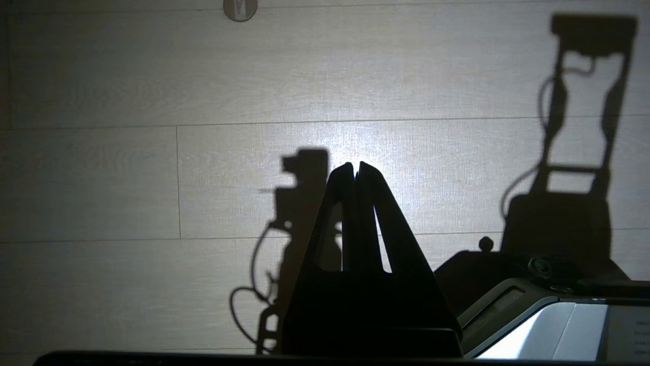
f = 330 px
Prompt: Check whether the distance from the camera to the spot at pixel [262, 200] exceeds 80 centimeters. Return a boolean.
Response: False

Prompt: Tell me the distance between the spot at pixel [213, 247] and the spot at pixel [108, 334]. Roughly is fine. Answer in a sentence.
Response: It comes to 25 centimeters.

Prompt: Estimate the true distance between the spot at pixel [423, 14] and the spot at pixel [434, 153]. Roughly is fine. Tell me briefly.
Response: Approximately 24 centimeters.

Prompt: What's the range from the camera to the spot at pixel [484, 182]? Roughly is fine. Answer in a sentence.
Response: The camera is 57 centimeters from the spot at pixel [484, 182].

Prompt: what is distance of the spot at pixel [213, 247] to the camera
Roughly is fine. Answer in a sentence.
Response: I'd estimate 58 centimeters.

